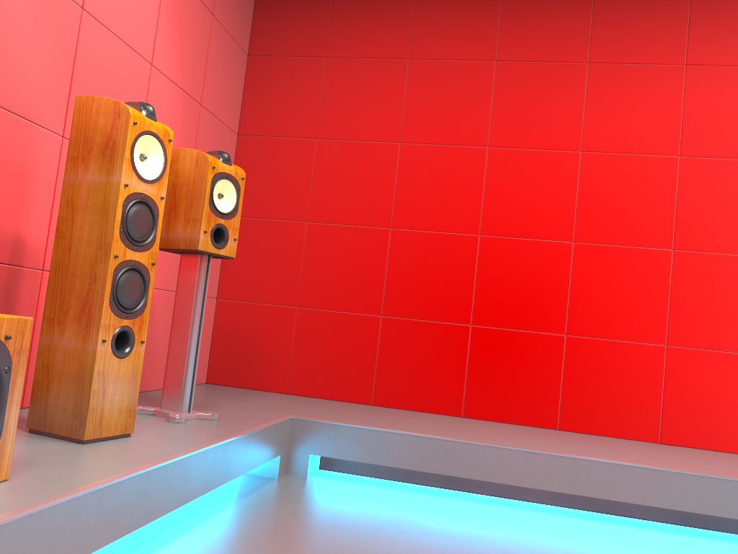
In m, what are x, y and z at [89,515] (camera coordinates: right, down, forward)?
(-0.62, 0.53, 1.41)

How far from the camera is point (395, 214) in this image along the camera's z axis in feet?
11.9

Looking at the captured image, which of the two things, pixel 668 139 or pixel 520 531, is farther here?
pixel 668 139

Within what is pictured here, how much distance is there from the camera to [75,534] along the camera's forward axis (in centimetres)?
137

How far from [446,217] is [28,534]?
2722 millimetres

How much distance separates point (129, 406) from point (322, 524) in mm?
746

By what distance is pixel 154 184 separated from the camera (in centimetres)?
203

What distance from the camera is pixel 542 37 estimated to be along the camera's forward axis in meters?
3.58

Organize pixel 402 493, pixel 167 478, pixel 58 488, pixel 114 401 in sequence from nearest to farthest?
pixel 58 488 → pixel 167 478 → pixel 114 401 → pixel 402 493

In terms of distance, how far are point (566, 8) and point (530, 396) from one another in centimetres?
216

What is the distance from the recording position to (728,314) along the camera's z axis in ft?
10.7

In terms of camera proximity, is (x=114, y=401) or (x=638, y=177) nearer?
(x=114, y=401)

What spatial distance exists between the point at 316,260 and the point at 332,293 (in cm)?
22

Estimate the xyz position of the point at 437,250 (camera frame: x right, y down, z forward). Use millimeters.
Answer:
(381, -147, 3573)

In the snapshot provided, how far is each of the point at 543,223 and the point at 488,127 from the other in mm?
624

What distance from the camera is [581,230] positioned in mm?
3434

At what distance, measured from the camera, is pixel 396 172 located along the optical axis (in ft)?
12.0

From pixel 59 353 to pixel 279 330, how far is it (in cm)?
185

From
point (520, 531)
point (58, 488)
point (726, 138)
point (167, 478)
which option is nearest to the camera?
point (58, 488)

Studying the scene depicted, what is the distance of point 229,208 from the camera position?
254 cm

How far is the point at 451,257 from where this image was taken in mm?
3553

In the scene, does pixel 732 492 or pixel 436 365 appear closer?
pixel 732 492

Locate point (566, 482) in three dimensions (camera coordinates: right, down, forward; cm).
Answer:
(80, 82, 257)
